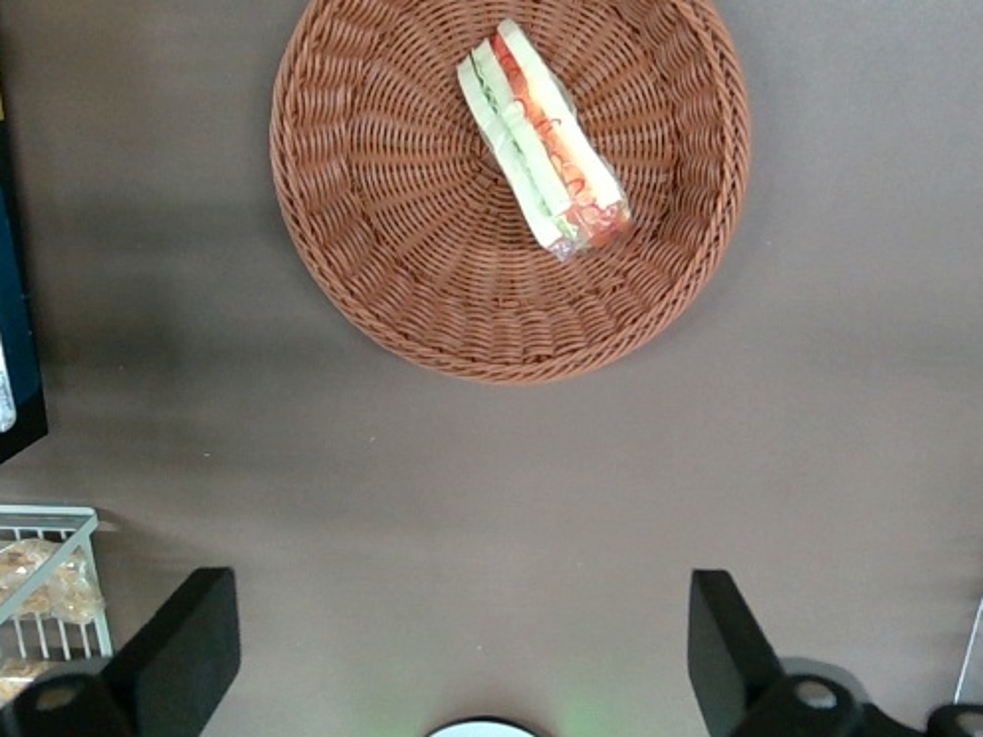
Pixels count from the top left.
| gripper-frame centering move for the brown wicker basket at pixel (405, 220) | 6.9 centimeters left, 6.9 centimeters up |
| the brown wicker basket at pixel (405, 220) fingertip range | 39.5 centimeters |
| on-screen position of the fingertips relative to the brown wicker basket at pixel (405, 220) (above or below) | below |
